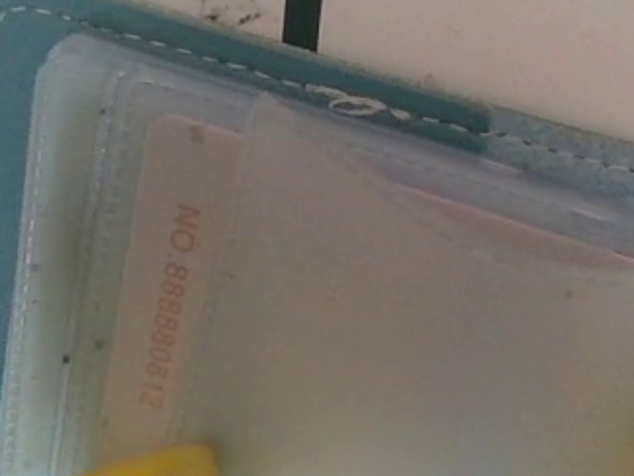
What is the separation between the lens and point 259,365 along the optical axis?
0.087 metres

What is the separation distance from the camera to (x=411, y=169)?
80 millimetres

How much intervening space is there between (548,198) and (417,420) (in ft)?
0.088

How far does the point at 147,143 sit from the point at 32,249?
2.1 centimetres

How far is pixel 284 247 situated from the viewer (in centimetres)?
8.2

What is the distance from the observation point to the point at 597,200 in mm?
81

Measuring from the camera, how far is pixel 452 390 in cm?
7.8

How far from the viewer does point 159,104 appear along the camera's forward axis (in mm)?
83

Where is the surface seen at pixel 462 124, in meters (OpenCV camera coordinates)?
(0.015, -0.012, 0.080)

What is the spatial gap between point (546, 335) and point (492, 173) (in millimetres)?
18

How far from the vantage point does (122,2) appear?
0.084 meters

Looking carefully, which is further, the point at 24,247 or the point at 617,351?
the point at 24,247

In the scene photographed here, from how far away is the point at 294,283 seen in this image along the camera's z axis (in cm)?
8.2

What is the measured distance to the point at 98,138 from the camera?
0.283ft

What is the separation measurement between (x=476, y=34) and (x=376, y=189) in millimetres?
20

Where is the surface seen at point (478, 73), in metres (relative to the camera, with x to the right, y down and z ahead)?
(0.018, -0.018, 0.082)

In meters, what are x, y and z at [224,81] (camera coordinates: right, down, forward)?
(-0.010, -0.016, 0.081)
